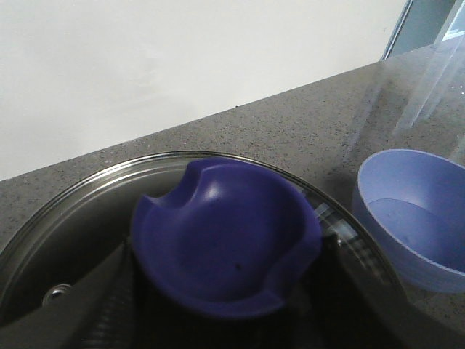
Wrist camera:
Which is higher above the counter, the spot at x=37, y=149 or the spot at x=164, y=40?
the spot at x=164, y=40
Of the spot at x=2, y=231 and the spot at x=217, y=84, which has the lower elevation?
the spot at x=2, y=231
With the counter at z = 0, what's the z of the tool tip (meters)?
0.184 metres
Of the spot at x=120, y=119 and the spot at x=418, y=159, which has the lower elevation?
the spot at x=120, y=119
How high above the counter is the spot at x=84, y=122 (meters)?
0.043 metres
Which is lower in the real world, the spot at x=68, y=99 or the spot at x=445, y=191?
the spot at x=445, y=191
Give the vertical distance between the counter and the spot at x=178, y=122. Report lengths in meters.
0.000 metres
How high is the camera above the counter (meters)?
0.285 metres
